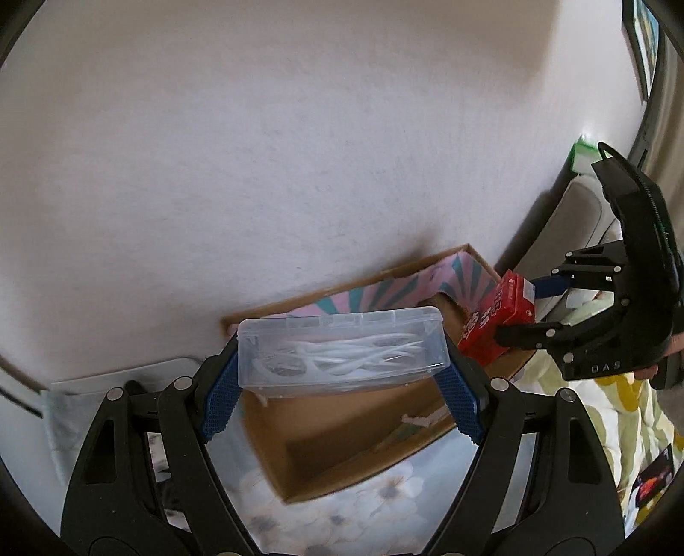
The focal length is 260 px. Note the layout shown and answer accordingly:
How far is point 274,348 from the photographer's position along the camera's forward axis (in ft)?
0.278

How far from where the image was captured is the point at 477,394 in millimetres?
65

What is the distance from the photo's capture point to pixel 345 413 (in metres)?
0.247

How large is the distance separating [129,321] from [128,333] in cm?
1.8

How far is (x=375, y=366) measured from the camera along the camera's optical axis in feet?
0.273

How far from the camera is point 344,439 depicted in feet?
0.753

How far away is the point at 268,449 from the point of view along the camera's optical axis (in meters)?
0.180

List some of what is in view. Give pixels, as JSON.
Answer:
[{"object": "clear floss-pick case", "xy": [342, 351]}]

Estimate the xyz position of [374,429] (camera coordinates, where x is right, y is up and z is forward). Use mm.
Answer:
(34, -156, 236)

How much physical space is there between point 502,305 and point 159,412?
17.1 cm

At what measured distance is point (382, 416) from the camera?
0.245 meters

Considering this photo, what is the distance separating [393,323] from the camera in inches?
3.47

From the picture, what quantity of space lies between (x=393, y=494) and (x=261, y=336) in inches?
9.57

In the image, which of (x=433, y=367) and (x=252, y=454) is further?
(x=252, y=454)

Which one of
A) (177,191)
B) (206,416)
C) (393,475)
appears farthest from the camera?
(393,475)

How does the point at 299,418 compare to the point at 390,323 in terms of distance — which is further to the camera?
the point at 299,418

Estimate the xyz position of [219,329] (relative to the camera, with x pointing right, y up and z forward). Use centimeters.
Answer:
(-12.9, -5.5, 25.2)

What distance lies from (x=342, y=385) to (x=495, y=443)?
0.053m
